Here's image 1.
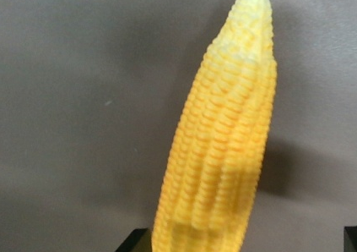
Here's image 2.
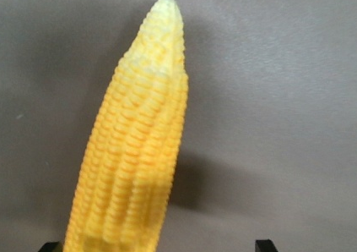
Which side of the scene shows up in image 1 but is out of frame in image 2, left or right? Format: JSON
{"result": "left"}
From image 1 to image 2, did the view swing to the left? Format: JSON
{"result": "no"}
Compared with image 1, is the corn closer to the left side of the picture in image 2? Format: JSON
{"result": "yes"}
